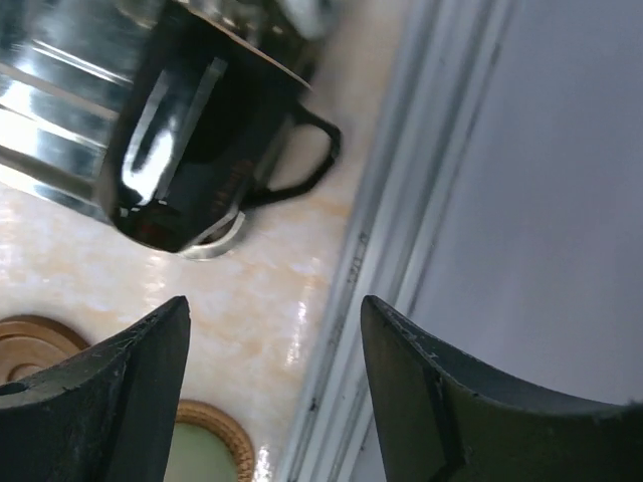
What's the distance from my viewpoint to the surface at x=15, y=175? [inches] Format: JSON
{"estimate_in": 10.5}
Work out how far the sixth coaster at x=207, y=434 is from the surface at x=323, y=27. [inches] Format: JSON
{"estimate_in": 11.1}
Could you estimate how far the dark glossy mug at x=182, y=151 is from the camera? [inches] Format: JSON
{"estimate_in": 8.0}
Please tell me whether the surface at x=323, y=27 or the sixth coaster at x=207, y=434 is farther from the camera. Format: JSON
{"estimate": "sixth coaster at x=207, y=434"}
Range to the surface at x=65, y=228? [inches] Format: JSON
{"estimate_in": 11.0}
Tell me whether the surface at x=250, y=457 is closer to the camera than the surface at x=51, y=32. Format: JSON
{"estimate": false}
